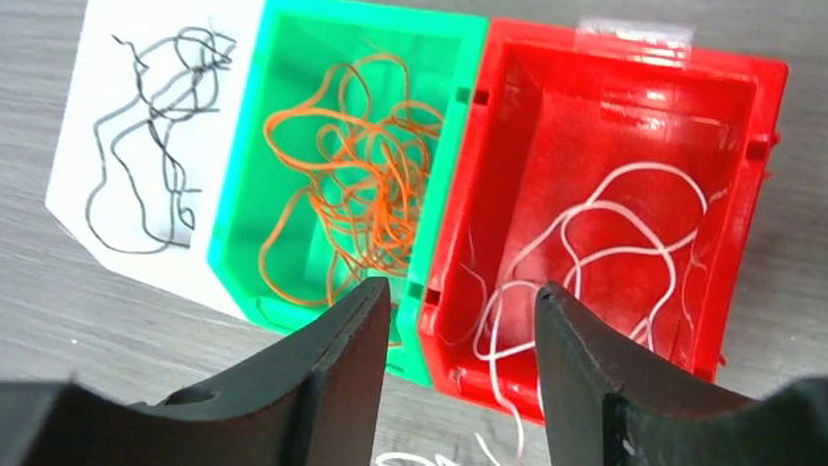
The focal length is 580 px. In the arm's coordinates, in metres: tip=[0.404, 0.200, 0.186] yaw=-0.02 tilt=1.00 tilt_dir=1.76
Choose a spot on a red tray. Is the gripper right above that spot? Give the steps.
Red tray: at (587, 107)
Spot straight below the gripper: (563, 283)
Offset right in the image ≈ 0.015 m
Offset up in the image ≈ 0.093 m
Image right, in the arm's axes = (cos(yaw), sin(yaw)) = (cos(-0.02), sin(-0.02)) = (1.000, -0.020)
Image up, in the arm's axes = (-sin(yaw), cos(yaw)) = (0.020, 1.000)
Move = offset right × image right + offset up × image up = 0.015 × (1.000, -0.020) + 0.093 × (0.020, 1.000) = (0.017, 0.093) m
Target = tip + move = (0.404, 0.200) + (0.017, 0.093) = (0.421, 0.293) m
Length of the move = √(0.017² + 0.093²) = 0.095 m
Lined up (within 0.02 m)? 0.095 ≥ 0.02, so no
